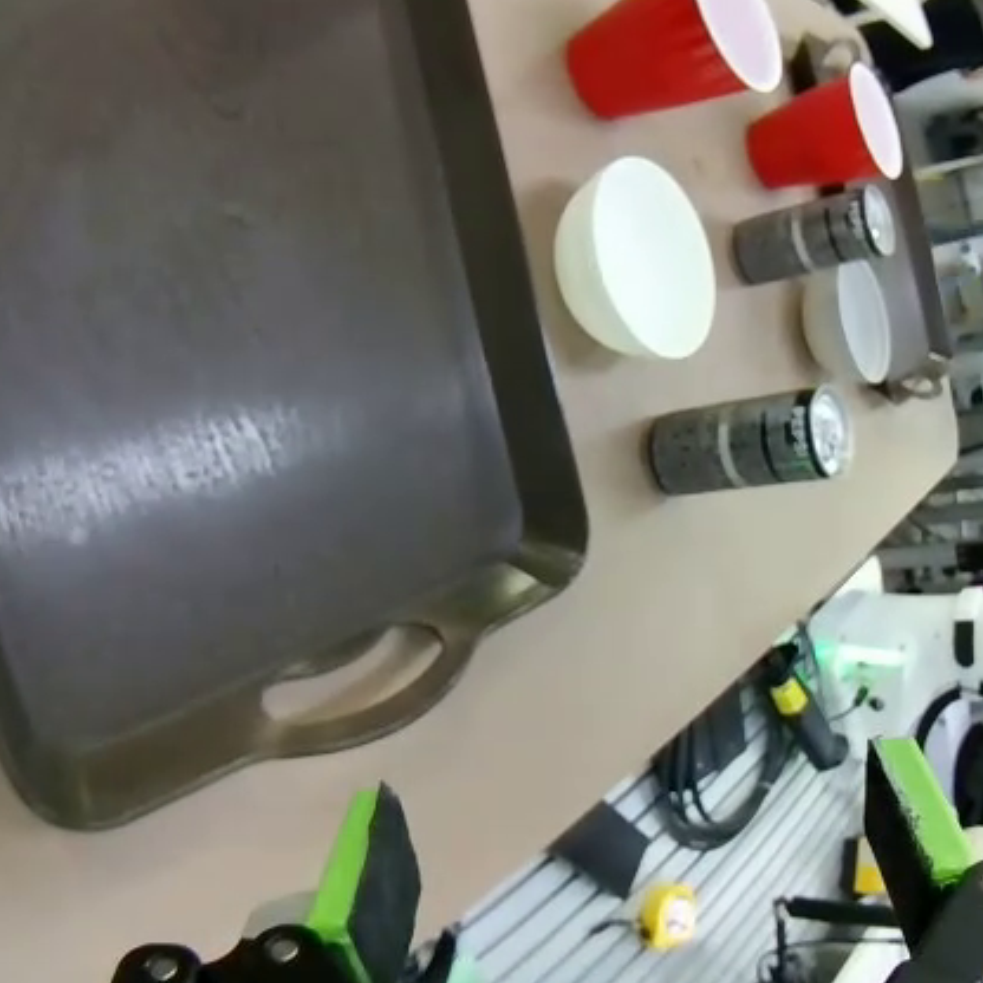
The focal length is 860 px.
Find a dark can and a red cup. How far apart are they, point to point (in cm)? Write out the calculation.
Dark can: pixel (783, 438), depth: about 44.6 cm
Red cup: pixel (688, 36), depth: about 43.3 cm
Gap in the image plane: about 22.6 cm
Depth gap = 44.6 - 43.3 = 1.3 cm
Total distance = sqrt(gap in the image plane^2 + depth gap^2) = sqrt(22.6^2 + 1.3^2) = 22.6 cm
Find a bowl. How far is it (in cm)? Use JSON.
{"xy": [636, 282], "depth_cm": 43.4}
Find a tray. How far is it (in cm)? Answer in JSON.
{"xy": [237, 426], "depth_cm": 29.7}
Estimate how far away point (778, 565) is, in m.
0.633
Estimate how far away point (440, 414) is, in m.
0.382
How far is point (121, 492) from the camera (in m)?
0.257
